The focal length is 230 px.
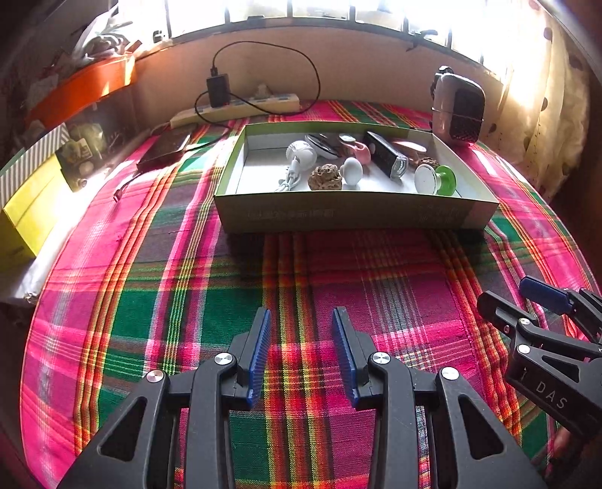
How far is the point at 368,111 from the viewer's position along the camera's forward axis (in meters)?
0.41

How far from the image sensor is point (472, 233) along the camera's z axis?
171 mm

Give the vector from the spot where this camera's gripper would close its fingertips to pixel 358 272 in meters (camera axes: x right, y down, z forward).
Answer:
(0.038, -0.024, 0.018)

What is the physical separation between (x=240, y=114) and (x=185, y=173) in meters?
0.21

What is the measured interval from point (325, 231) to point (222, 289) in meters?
0.08

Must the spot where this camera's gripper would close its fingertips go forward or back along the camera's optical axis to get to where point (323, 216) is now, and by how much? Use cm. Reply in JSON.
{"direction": "forward", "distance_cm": 3.0}

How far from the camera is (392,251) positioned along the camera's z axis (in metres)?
0.16

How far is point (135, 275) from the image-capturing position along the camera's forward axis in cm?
14.7

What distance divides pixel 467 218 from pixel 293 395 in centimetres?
19.2

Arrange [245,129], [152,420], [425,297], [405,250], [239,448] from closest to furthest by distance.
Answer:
[152,420] < [239,448] < [425,297] < [405,250] < [245,129]

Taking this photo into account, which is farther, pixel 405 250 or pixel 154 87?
pixel 154 87

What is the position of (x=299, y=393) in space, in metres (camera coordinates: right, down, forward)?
(-0.001, 0.069, 0.102)

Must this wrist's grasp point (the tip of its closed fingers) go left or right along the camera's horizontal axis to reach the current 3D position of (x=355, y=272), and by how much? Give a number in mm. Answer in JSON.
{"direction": "right", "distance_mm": 36}

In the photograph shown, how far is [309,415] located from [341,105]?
1.746 feet

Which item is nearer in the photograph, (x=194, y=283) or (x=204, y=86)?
(x=194, y=283)

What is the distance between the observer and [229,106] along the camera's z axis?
36.1 centimetres

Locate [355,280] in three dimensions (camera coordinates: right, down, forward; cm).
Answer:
(3.5, 1.6, 14.5)

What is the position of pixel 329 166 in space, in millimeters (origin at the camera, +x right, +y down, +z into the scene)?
(23, -72, 178)

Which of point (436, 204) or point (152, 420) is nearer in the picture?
point (152, 420)

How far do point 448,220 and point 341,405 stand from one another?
16.2 centimetres

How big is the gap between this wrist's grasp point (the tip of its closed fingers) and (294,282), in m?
0.02

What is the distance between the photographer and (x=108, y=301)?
13.1 cm

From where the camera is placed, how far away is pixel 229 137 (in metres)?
0.30

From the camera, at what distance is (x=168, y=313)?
0.422 feet

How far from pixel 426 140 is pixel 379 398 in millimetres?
306

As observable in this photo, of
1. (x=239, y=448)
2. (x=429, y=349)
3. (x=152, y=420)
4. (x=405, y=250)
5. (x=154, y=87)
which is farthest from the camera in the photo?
(x=154, y=87)

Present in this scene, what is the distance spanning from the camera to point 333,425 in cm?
9.0
